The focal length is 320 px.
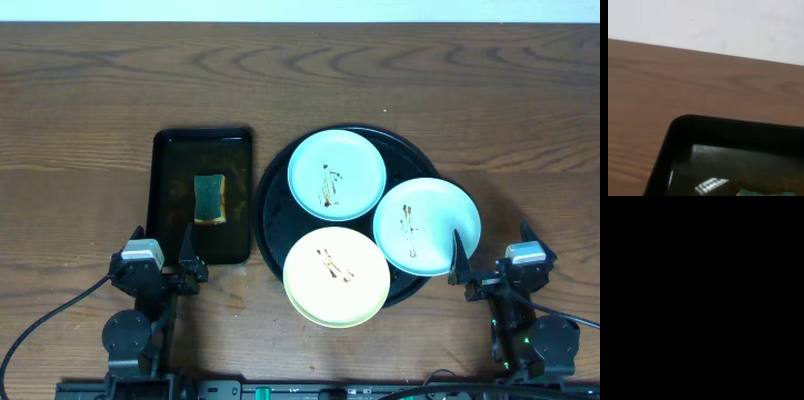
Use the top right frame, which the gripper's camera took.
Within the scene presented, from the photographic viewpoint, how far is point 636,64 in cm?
55.6

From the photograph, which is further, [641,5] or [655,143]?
[641,5]

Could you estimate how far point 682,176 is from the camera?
1.073ft

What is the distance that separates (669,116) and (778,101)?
0.166m

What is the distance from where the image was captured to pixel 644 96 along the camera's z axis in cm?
46.6

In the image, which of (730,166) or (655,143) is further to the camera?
(655,143)

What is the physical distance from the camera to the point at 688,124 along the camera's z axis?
1.163 feet

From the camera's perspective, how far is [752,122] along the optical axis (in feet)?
1.152

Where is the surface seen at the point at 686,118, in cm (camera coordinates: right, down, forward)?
(-1.9, 2.2, 35.1)

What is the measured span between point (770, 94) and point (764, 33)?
0.469 ft

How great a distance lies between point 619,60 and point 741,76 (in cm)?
20.8

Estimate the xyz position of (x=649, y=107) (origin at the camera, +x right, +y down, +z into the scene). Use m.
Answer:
(-0.074, 0.013, 0.444)

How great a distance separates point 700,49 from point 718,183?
35.1 centimetres

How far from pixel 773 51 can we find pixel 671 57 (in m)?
0.189

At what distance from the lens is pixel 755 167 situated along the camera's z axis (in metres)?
0.344

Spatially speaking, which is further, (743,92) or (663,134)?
(743,92)

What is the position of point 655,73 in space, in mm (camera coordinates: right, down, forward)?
(-79, -40, 532)

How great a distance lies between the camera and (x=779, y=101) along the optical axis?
0.478 m

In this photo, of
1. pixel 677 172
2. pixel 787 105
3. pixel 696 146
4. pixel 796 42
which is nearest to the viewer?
pixel 677 172

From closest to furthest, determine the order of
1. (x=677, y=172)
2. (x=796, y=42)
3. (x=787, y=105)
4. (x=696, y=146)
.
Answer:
(x=677, y=172)
(x=696, y=146)
(x=787, y=105)
(x=796, y=42)

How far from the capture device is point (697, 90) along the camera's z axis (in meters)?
0.490

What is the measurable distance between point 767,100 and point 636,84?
196 mm

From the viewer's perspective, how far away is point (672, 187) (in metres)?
0.315
